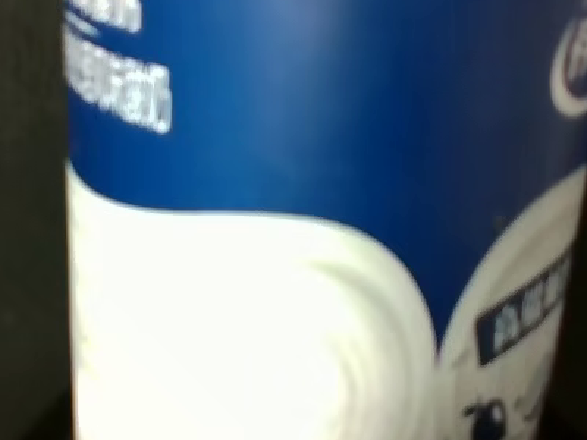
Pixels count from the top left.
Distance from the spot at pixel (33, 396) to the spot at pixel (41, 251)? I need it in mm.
26
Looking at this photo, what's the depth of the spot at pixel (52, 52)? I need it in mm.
133
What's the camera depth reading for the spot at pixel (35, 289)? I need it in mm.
144
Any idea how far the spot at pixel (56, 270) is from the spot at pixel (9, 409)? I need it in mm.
27
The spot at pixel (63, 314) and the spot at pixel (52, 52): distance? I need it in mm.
43
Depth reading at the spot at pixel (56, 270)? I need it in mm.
144
